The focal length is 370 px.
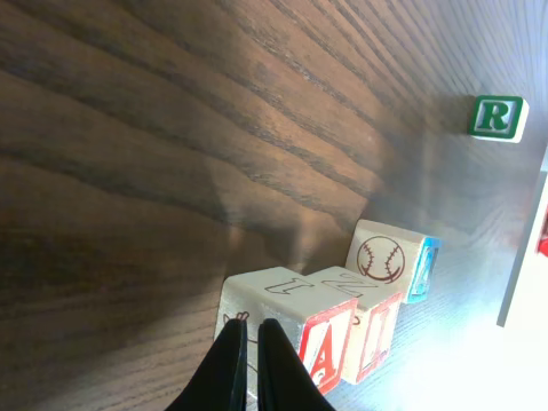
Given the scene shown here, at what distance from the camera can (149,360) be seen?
0.10 metres

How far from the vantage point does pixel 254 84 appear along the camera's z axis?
0.339ft

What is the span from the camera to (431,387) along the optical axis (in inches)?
16.53

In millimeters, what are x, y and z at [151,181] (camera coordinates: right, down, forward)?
(-28, -6, 84)

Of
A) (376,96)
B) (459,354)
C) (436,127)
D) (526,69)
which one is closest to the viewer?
(376,96)

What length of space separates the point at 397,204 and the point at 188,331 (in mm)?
144

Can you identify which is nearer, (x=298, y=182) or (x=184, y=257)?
(x=184, y=257)

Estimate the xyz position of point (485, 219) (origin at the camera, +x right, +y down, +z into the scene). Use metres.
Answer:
(0.236, 0.015, 0.429)

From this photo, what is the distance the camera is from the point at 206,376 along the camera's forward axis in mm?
63

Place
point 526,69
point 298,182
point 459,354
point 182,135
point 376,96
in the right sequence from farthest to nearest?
point 459,354 → point 526,69 → point 376,96 → point 298,182 → point 182,135

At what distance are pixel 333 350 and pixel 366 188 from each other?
86 mm

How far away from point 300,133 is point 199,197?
0.148 feet

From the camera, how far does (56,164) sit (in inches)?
2.65

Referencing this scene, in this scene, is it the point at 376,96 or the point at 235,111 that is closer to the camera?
the point at 235,111

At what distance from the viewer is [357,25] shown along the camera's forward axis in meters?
0.14

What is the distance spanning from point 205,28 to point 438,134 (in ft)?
0.62

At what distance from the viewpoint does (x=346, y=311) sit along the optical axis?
109 millimetres

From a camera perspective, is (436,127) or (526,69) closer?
(436,127)

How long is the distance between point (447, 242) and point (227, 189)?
26.7cm

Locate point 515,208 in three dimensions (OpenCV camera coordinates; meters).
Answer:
(0.381, 0.006, 0.611)

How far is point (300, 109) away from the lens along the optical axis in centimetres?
12.2

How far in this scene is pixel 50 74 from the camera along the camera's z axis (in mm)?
63
